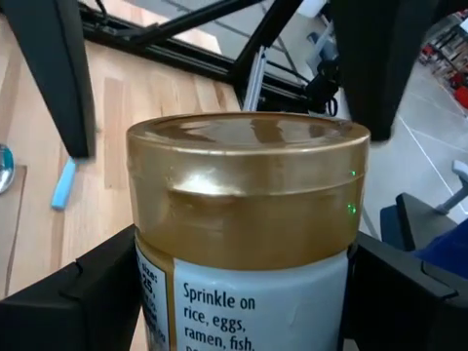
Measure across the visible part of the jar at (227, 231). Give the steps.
True span ≈ 4.8 cm
Edges: (137, 231), (356, 231)
Apparent span = 356 − 137 = 219 px
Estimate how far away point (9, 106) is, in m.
0.396
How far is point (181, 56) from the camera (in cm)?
62.2
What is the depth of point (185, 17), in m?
0.552
